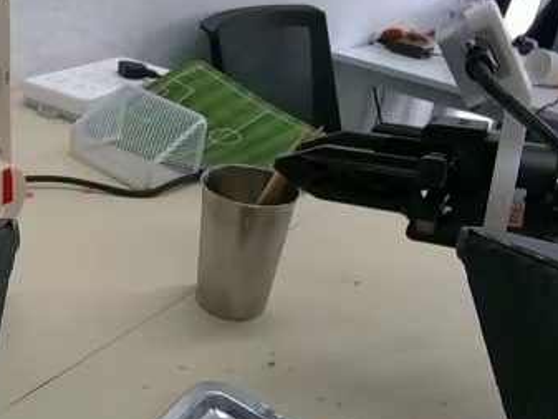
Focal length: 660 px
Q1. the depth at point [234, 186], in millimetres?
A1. ~434mm

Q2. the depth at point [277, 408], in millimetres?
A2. ~349mm

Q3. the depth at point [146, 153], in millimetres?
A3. ~589mm

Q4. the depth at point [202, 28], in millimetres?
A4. ~985mm

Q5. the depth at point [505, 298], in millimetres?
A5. ~93mm

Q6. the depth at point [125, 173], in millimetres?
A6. ~584mm

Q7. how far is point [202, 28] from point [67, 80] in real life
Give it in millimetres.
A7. ~304mm

